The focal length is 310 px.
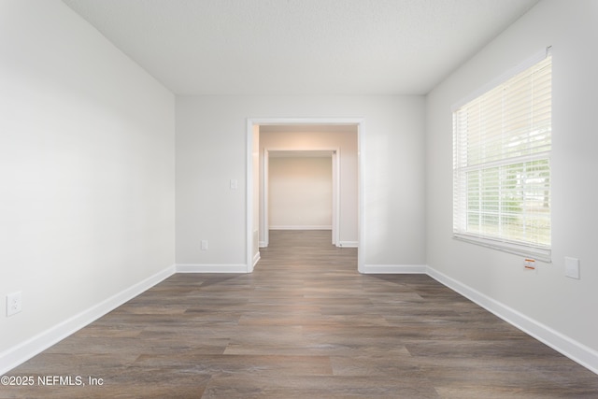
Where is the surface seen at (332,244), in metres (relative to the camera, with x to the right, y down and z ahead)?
(0.77, 1.04, 7.11)

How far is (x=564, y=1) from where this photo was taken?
201 cm

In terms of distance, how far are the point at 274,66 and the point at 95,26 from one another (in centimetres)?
162

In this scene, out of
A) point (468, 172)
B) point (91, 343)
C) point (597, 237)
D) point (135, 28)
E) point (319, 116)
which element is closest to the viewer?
point (597, 237)

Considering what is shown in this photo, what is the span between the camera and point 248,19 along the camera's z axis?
244 centimetres

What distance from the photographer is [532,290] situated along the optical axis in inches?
91.0

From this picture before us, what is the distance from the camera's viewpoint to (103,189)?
2725mm

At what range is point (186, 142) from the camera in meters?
4.27

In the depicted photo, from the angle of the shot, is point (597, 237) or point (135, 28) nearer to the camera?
point (597, 237)

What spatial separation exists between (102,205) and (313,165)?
8401mm

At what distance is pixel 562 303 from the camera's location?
2.04 meters

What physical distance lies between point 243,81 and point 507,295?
3.51m

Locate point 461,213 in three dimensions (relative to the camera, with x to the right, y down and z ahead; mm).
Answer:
(1810, 156, 3418)

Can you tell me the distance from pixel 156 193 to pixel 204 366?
8.09ft

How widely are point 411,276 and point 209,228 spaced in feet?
9.31

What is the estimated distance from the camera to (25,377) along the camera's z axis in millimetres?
1738

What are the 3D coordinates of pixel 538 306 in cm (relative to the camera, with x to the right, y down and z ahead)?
(176, 78, 225)

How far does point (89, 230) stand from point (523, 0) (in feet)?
12.4

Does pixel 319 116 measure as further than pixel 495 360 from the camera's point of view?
Yes

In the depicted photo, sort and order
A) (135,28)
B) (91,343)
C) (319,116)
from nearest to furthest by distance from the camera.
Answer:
(91,343)
(135,28)
(319,116)

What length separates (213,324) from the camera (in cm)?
249

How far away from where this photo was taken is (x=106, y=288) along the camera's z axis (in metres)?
2.77
